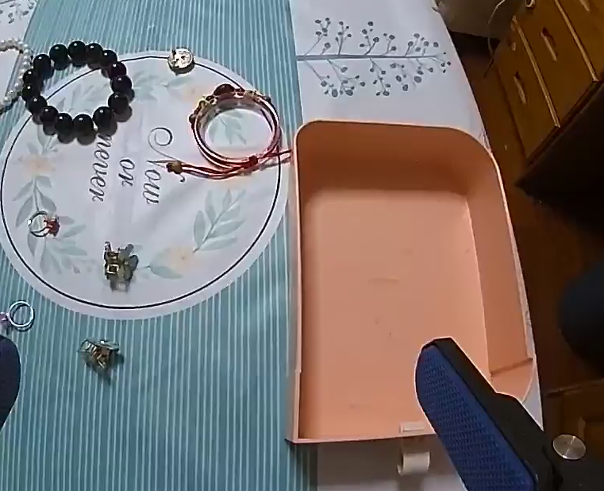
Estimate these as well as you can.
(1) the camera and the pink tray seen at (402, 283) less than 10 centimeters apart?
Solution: No.
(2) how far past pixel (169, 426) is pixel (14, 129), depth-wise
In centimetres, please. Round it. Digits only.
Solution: 5
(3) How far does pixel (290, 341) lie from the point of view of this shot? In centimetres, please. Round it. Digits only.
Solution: 28
